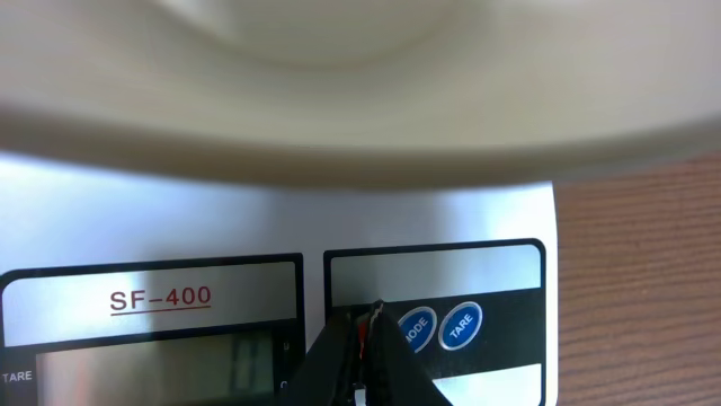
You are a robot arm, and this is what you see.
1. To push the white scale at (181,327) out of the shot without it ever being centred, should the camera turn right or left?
Right.
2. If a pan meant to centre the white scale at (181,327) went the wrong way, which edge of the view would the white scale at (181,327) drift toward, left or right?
Left.
